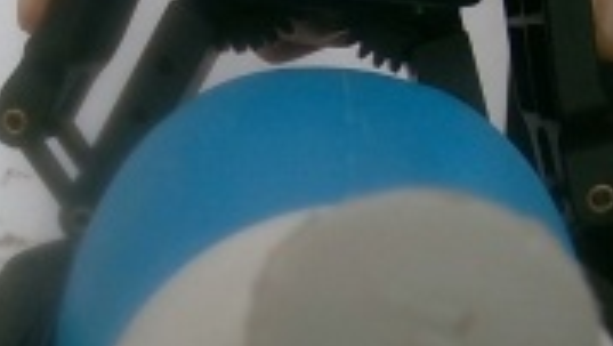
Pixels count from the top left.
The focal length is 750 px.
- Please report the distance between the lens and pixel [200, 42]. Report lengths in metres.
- 0.143 m
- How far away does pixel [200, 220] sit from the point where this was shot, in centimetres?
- 7.0 cm
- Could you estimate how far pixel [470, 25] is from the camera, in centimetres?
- 38.9 cm
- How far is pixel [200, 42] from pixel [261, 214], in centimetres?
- 8.2 cm
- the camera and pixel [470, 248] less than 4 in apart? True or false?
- true
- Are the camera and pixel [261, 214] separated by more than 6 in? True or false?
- false
